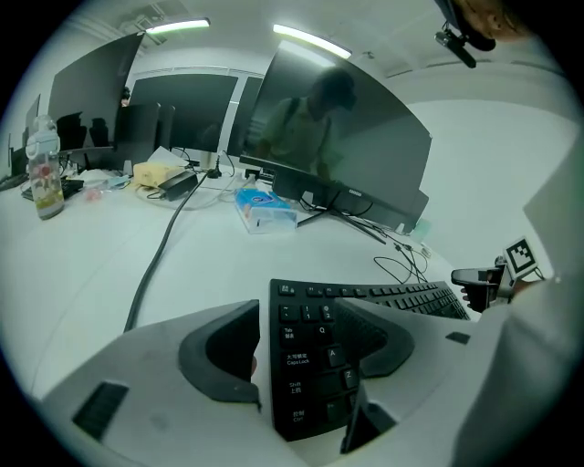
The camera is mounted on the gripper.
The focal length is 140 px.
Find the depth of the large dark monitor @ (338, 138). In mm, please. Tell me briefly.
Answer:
283 mm, roughly.
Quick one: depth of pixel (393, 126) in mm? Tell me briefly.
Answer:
Approximately 292 mm.
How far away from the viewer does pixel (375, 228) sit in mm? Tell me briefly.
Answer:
The depth is 518 mm.
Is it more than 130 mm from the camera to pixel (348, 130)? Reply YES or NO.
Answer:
YES.
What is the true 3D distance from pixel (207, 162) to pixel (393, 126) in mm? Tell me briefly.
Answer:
Roughly 735 mm.
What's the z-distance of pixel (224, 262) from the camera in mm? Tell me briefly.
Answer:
171 mm or so.
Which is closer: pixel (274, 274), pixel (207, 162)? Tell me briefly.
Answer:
Pixel (274, 274), it seems.
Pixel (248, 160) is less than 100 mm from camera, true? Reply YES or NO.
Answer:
NO.
